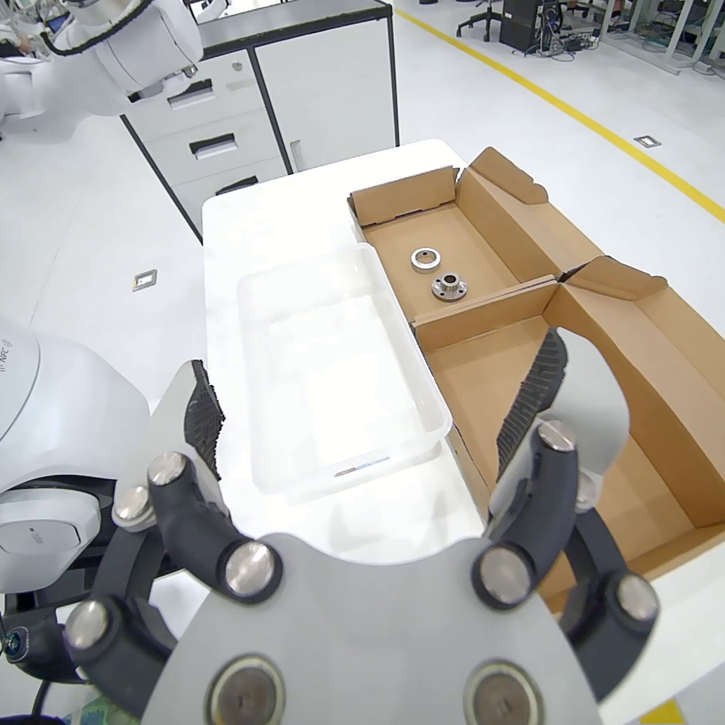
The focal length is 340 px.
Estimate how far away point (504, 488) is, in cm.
8.3
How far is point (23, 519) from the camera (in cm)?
34.8
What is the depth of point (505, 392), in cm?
43.7
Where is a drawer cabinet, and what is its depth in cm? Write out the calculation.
Position in the image: (231, 143)
Edges: (146, 157), (392, 39)
Size in pixels = sqrt((392 - 146)**2 + (157 - 39)**2) = 273 px
Physical size ~ 75.1 cm
Distance from the camera = focal length * physical size / size in pixels = 340 * 75.1 / 273 = 93.5 cm
